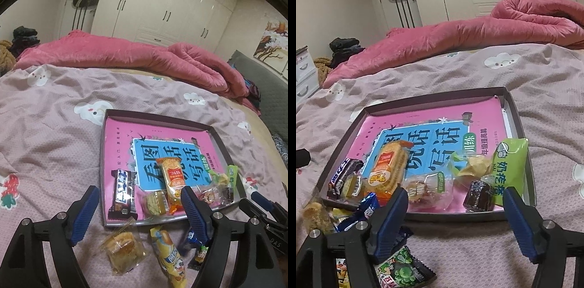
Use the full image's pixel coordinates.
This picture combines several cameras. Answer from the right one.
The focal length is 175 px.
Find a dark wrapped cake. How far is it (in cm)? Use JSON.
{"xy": [478, 196], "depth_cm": 16.1}
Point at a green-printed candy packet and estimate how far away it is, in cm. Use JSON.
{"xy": [401, 272], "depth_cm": 12.6}
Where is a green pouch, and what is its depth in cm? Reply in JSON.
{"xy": [510, 165], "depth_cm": 17.9}
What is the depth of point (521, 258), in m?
0.129
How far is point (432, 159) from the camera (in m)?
0.240
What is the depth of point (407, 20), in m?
2.504
